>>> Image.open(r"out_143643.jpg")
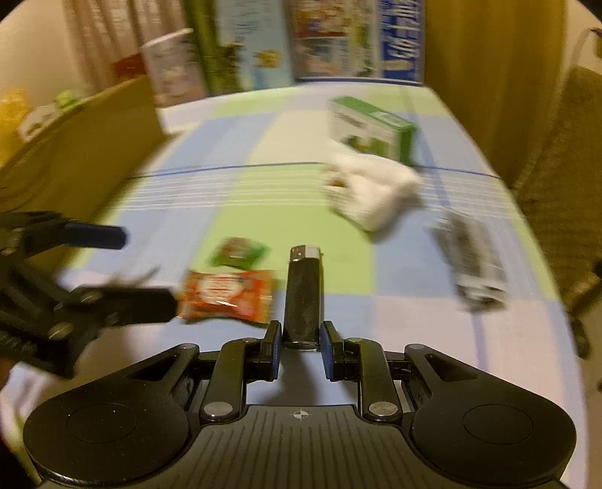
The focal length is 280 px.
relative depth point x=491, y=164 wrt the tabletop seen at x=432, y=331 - 54.1 cm
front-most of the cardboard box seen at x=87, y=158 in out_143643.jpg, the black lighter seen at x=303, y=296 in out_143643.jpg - the black lighter
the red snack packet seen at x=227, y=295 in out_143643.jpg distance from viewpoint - 18.7 cm
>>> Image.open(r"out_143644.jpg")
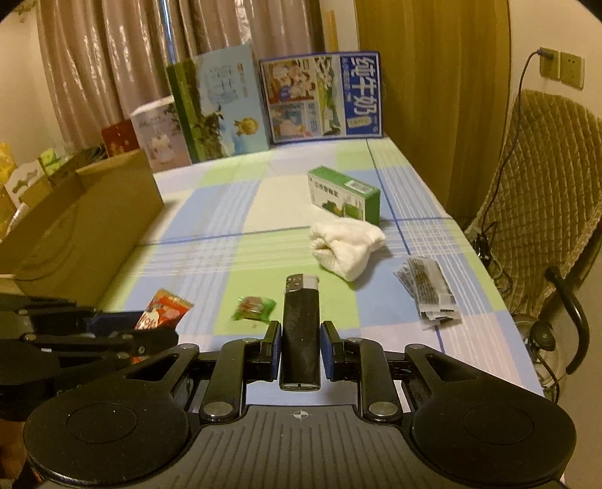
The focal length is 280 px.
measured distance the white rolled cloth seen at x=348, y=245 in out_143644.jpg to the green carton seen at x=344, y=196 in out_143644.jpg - 9.9 cm
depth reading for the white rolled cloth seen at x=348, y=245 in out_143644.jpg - 29.5 cm
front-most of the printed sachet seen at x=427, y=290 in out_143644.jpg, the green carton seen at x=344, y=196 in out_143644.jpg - the printed sachet
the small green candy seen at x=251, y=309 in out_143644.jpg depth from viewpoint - 29.7 cm
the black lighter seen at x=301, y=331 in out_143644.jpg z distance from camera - 14.4 cm
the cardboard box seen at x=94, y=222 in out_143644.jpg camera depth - 32.0 cm
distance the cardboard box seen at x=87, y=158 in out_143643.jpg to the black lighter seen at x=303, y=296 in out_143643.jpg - 33.8 cm
